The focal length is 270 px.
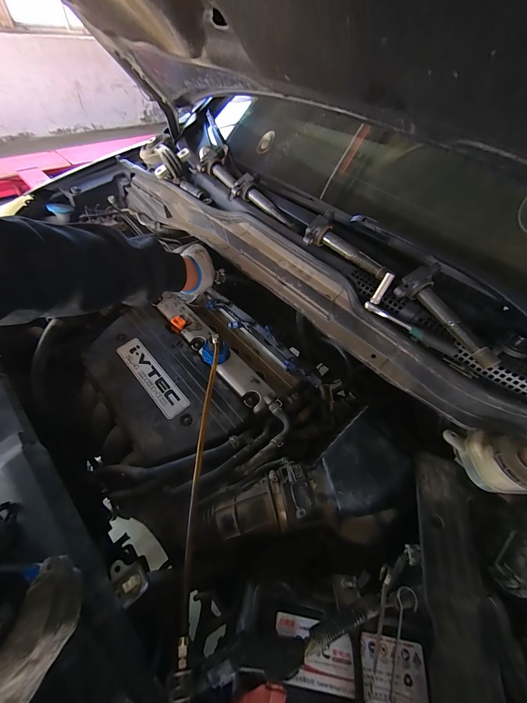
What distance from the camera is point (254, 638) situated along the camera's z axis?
0.956ft

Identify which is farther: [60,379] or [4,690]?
[60,379]

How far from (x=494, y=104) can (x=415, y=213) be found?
0.297 meters

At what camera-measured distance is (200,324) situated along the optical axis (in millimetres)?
661

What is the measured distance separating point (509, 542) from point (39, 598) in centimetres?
56.5

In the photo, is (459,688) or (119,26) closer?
(459,688)

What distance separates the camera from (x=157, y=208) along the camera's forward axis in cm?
72.1

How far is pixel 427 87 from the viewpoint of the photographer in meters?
0.254

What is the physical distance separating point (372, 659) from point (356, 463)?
0.214m

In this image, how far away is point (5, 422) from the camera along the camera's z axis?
412 millimetres

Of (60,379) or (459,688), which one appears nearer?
(459,688)

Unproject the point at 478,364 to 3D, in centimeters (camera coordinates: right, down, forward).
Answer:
(30.8, 1.8, 38.0)

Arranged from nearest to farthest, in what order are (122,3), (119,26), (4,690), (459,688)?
(4,690) < (459,688) < (122,3) < (119,26)

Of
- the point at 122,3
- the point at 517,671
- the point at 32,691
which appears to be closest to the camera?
the point at 32,691

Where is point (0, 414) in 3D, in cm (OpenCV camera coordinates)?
(-41.8, 10.0, 42.1)

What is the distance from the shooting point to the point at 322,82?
0.346 meters

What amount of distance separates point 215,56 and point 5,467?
72.4 centimetres

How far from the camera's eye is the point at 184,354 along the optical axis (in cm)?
60.5

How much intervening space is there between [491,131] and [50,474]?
2.160 ft

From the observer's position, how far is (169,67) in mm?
581

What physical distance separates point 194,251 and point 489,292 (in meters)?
0.522

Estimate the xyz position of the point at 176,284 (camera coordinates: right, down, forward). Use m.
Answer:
(-0.158, -0.121, 0.482)

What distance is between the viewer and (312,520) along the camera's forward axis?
1.394 feet
